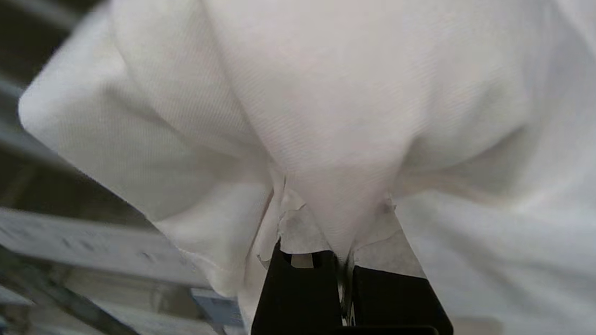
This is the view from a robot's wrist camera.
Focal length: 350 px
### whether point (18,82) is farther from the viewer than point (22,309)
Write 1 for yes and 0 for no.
0

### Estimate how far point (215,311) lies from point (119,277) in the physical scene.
About 3.7 inches

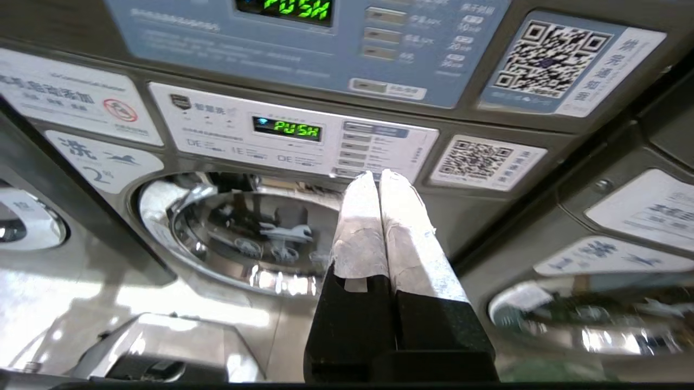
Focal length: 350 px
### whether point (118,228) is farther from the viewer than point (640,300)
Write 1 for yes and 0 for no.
1

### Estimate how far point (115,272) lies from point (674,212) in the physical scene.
About 48.8 inches

